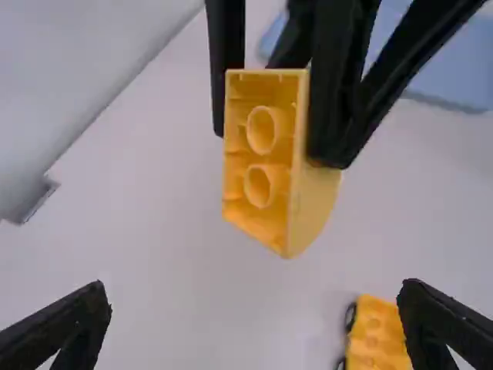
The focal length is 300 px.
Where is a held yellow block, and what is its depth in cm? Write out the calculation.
Location: (262, 159)
Endpoints: (281, 69), (281, 257)
Size in the image = 257 − 69 = 188 px
Real size ≈ 4.7 cm
Distance = focal length × real size / size in the image = 300 × 4.7 / 188 = 7.5 cm
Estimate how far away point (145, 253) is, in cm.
33.1
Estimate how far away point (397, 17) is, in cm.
57.6
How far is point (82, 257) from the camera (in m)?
0.329
